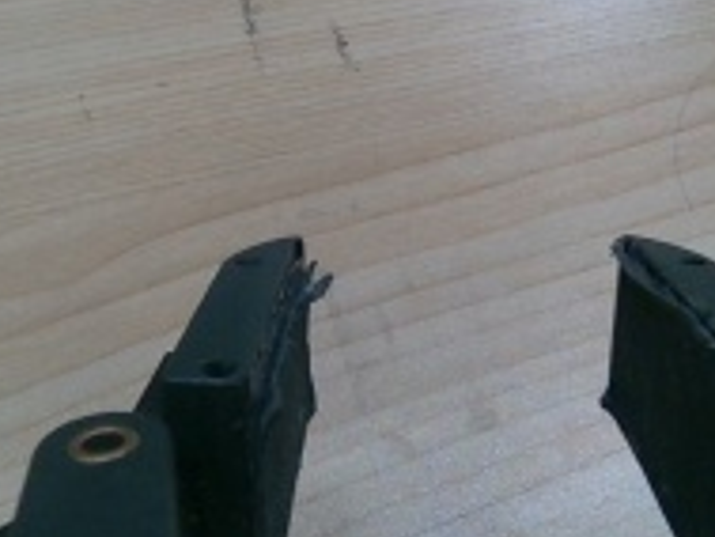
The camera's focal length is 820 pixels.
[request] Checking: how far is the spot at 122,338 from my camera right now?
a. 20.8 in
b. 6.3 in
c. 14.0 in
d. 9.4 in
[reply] b.
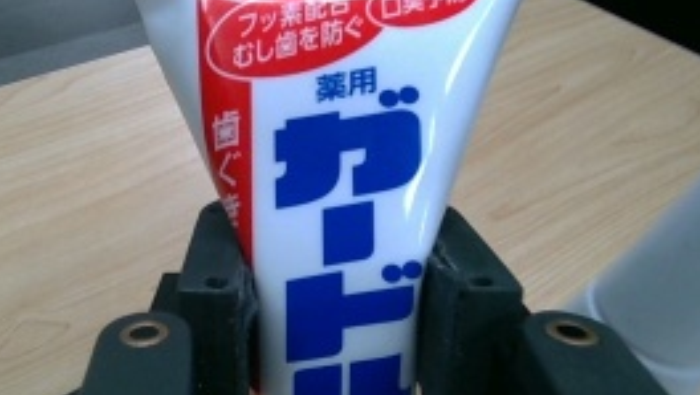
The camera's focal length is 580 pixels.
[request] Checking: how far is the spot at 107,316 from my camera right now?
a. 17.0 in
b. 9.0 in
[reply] b.
